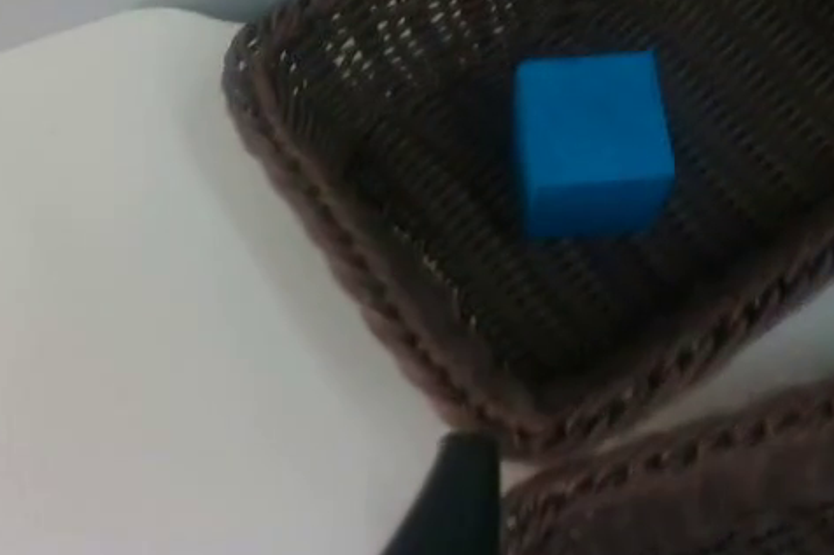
Does the blue cube at <596, 168> fit in 3 centimetres of space side to side?
(A) Yes (B) No
(B)
